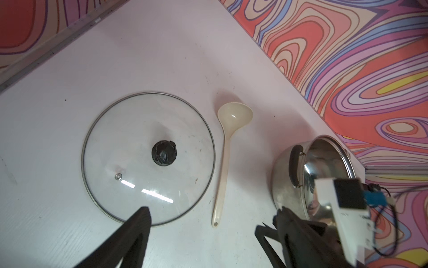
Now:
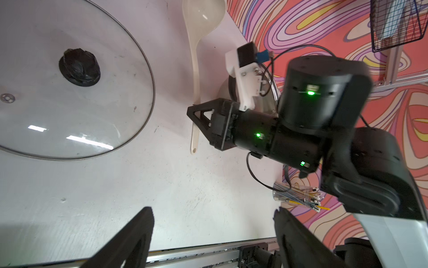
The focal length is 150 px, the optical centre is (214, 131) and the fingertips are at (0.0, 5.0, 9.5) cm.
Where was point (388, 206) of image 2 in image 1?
out of view
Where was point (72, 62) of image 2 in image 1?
[160, 152]
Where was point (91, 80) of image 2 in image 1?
[169, 163]
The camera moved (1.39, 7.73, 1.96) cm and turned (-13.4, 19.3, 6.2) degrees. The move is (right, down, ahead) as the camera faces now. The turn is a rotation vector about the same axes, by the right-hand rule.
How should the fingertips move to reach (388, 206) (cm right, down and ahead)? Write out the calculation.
Match in image 1: out of view, so can't triangulate
Depth ~ 14.0 cm
Right of the camera ~ 16.3 cm
Down from the camera ~ 6.6 cm
From the fingertips = (right, down, depth) - fingertips = (16.3, 6.6, 14.0) - (0.0, 5.0, 9.5) = (16.3, 1.6, 4.5) cm
If I closed now, would that point be between the fingertips? no
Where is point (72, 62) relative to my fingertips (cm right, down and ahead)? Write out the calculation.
Match in image 1: (160, 152)
Lens distortion: small, but non-square pixels can throw off triangulation
Depth ~ 19.7 cm
Right of the camera ~ -18.8 cm
Down from the camera ~ -8.5 cm
From the fingertips = (right, down, depth) - fingertips = (-18.8, -8.5, 19.7) - (0.0, 5.0, 9.5) = (-18.8, -13.5, 10.2) cm
If I closed now, would that point be between the fingertips? no
